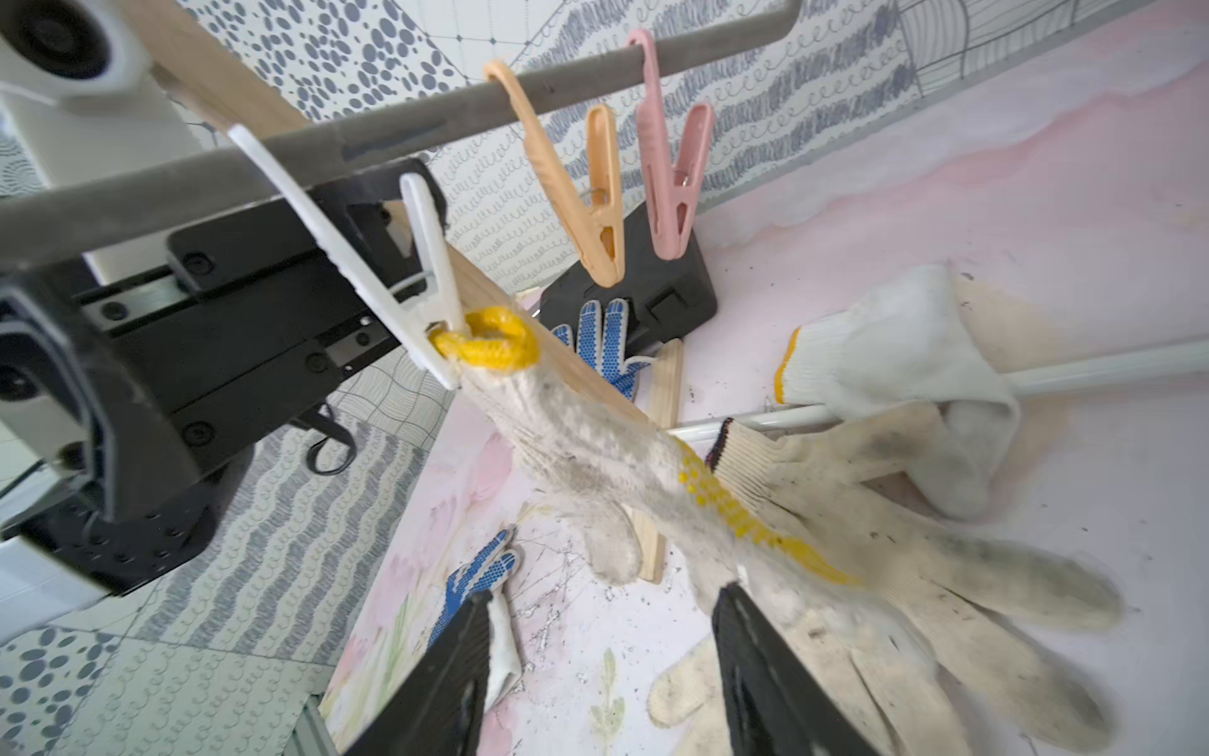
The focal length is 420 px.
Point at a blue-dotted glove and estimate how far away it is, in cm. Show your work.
Pixel: (602, 353)
Edge pixels: (590, 301), (634, 395)
Span in pixels = √((634 − 590)² + (395 − 301)²) = 104 px
Real span ≈ 11.3 cm
Distance from the camera = focal length × real span ÷ span in pixels = 420 × 11.3 ÷ 104 = 45.6 cm
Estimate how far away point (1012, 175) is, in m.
0.30
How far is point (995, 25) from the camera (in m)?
0.35
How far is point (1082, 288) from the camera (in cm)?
24.7
